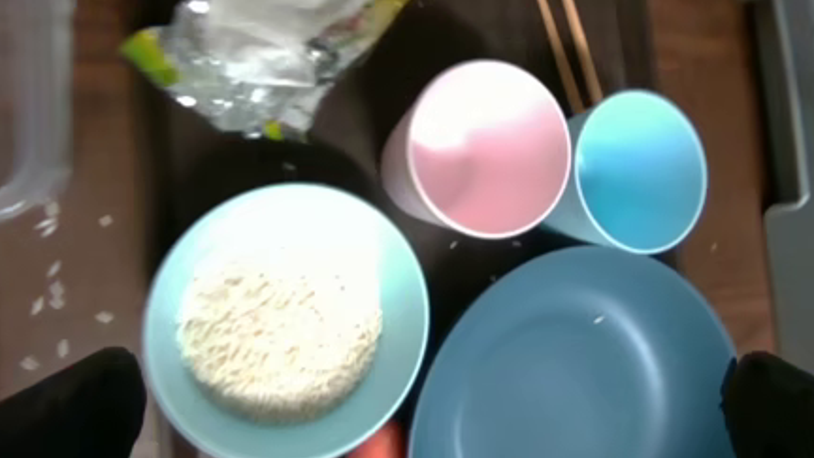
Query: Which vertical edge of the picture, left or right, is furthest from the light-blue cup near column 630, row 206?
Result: Left.
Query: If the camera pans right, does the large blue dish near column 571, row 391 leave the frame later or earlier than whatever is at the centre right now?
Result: Later.
